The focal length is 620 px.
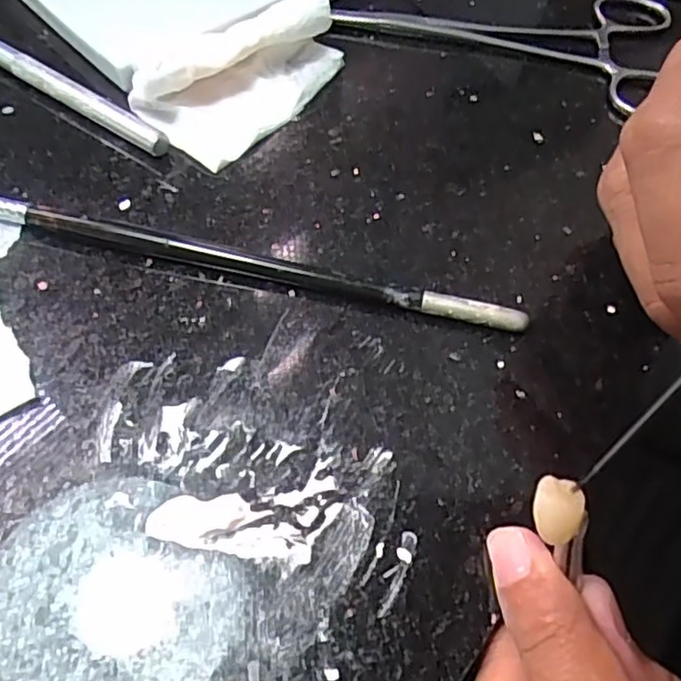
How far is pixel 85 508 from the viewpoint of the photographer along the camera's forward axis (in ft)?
0.458

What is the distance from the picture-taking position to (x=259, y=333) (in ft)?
0.540

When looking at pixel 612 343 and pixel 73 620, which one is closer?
pixel 73 620

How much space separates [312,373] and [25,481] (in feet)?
0.228

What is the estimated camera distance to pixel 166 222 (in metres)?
0.184

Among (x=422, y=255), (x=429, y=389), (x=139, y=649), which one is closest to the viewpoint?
(x=139, y=649)

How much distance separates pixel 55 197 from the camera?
7.40 inches

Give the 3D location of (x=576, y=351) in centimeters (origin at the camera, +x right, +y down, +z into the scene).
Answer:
(6.3, 0.3, 16.5)

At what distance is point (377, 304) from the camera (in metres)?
0.169

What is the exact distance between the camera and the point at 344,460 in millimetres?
147

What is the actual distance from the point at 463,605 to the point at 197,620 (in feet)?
0.178

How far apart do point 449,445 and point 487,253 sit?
0.205 ft

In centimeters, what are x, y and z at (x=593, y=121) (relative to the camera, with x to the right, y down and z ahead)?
(8.9, -7.7, 21.4)

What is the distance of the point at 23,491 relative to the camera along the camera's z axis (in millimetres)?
141

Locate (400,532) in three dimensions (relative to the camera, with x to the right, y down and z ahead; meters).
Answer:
(0.013, 0.042, 0.139)

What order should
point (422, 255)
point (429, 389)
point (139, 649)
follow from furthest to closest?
point (422, 255)
point (429, 389)
point (139, 649)

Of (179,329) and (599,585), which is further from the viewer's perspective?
(179,329)

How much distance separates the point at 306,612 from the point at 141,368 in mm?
71

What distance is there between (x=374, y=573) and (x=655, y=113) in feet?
0.357

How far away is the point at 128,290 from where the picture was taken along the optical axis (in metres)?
0.171

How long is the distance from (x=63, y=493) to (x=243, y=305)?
6.2 cm

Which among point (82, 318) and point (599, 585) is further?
point (82, 318)

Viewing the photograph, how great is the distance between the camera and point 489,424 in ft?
0.502
